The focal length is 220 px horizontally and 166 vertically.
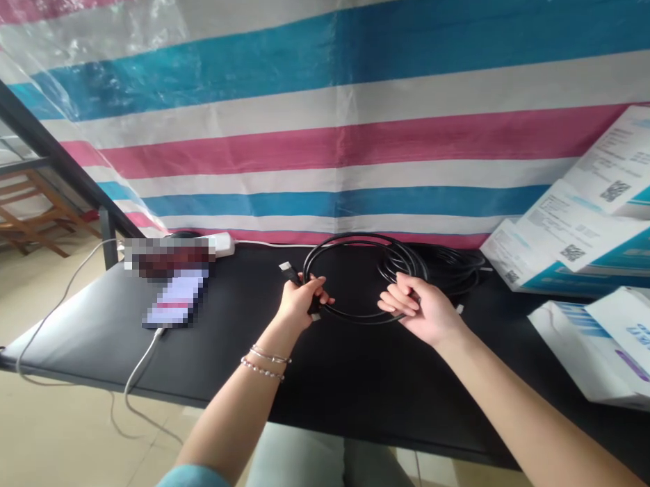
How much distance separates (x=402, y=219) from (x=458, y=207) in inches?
3.80

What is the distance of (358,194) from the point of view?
0.42 metres

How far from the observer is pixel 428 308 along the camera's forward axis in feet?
0.89

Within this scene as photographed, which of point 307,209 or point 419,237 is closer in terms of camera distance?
point 307,209

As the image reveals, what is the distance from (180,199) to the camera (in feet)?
1.46

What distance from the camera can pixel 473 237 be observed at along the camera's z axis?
511 mm

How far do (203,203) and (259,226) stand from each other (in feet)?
0.46

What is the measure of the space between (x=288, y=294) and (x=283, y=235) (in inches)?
9.89

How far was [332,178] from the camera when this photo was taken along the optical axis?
382 millimetres

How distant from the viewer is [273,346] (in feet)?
0.84

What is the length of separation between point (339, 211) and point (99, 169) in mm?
630

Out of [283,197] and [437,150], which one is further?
[283,197]

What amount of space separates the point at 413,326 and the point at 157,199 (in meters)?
0.58

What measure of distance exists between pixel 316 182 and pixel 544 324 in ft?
1.41

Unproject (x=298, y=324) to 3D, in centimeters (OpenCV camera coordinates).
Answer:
(-3.6, 14.0, 28.4)

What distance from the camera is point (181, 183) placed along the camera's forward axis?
0.40 metres

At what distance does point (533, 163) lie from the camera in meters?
0.36

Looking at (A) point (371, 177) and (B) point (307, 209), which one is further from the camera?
(B) point (307, 209)

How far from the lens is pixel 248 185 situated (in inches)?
15.53

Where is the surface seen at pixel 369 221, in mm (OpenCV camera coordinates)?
(90, -62, 475)

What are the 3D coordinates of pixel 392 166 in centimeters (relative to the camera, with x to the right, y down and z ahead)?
(10.7, -16.8, 37.5)
